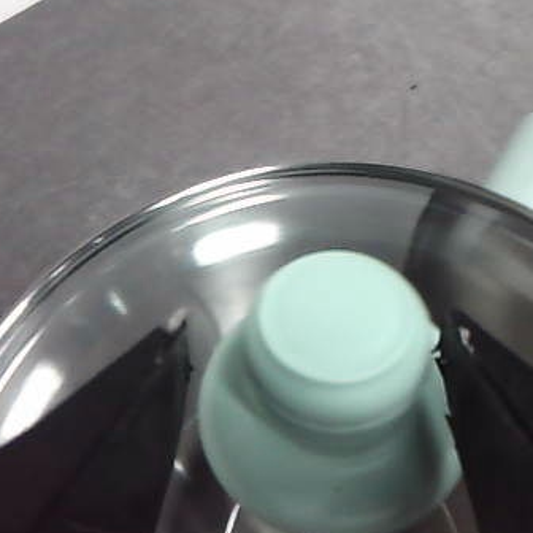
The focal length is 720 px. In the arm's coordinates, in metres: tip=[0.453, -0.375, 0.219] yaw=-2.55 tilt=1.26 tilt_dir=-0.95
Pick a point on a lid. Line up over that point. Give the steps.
Lid: at (194, 257)
Where the gripper would land: (322, 337)
Gap right in the picture ~ -0.038 m
Gap up in the picture ~ 0.060 m
Picture right, in the arm's axes = (cos(yaw), sin(yaw)) = (cos(-2.55), sin(-2.55)) = (-0.830, -0.558)
Picture up, in the arm's axes = (-sin(yaw), cos(yaw)) = (0.558, -0.830)
Move = gap right * picture right + gap up * picture up = -0.038 * (-0.830, -0.558) + 0.060 * (0.558, -0.830) = (0.065, -0.029) m
Target = tip + move = (0.453, -0.375) + (0.065, -0.029) = (0.518, -0.404) m
Distance to move = sqrt(0.065**2 + (-0.029)**2) = 0.071 m
Lined up to begin with (within 0.02 m)? 0.071 >= 0.02, so no
